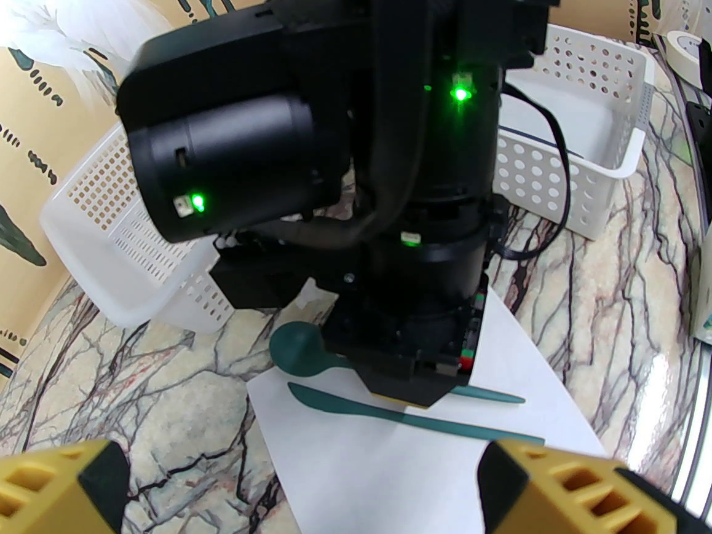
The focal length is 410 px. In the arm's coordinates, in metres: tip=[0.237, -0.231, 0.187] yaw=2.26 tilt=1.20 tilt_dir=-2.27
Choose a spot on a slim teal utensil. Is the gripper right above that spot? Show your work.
Slim teal utensil: pixel (316, 400)
Going straight down, the gripper lands at: (406, 500)
Offset right in the picture ≈ -0.056 m
Offset up in the picture ≈ 0.082 m
Picture right, in the arm's axes = (cos(yaw), sin(yaw)) = (cos(2.26), sin(2.26)) = (-0.636, 0.772)
Picture up, in the arm's axes = (-sin(yaw), cos(yaw)) = (-0.772, -0.636)
Move = offset right · picture right + offset up · picture up = -0.056 · (-0.636, 0.772) + 0.082 · (-0.772, -0.636) = (-0.028, -0.095) m
New position = tip + move = (0.237, -0.231) + (-0.028, -0.095) = (0.209, -0.326) m
Distance to move = √((-0.028)² + (-0.095)²) = 0.099 m
Lined up (within 0.02 m)? 0.099 ≥ 0.02, so no
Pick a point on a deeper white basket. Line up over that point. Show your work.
Deeper white basket: pixel (595, 83)
Going straight down, the gripper lands at: (406, 500)
Offset right in the picture ≈ 0.288 m
Offset up in the picture ≈ 0.312 m
Picture right, in the arm's axes = (cos(yaw), sin(yaw)) = (cos(2.26), sin(2.26)) = (-0.636, 0.772)
Picture up, in the arm's axes = (-sin(yaw), cos(yaw)) = (-0.772, -0.636)
Move = offset right · picture right + offset up · picture up = 0.288 · (-0.636, 0.772) + 0.312 · (-0.772, -0.636) = (-0.424, 0.024) m
New position = tip + move = (0.237, -0.231) + (-0.424, 0.024) = (-0.187, -0.207) m
Distance to move = √((-0.424)² + 0.024²) = 0.425 m
Lined up before the move (within 0.02 m)? 0.425 ≥ 0.02, so no
